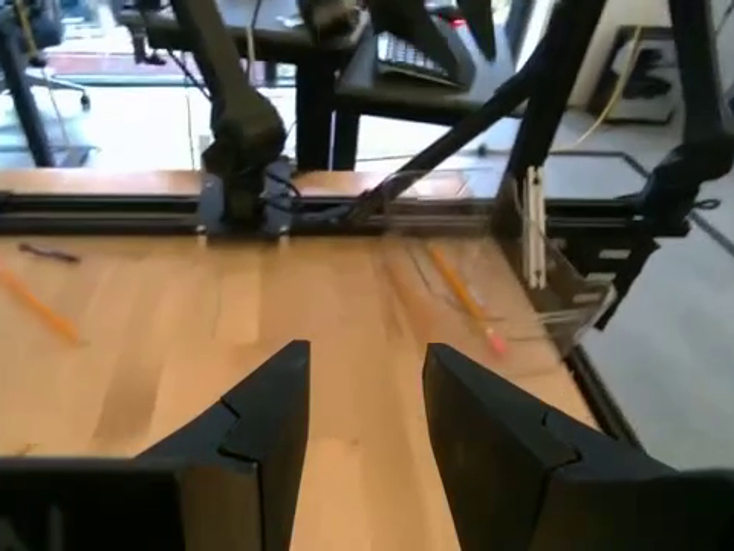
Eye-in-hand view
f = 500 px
Operator: If you measured straight from pixel column 164, row 34 to pixel column 110, row 238 with a ruler, what would you get? In inches, please. Leave out the unit.
Robot: 19.3
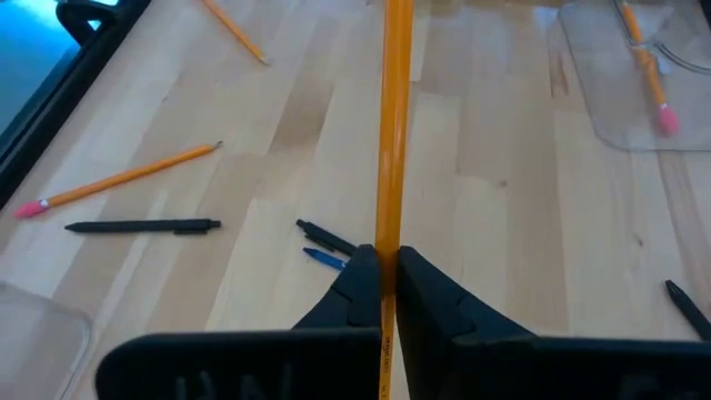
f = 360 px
Operator: If you measured straight from pixel column 93, row 56 to pixel column 347, row 58 with a ruler, what would you get? In inches, please. Leave out the unit.
Robot: 12.0
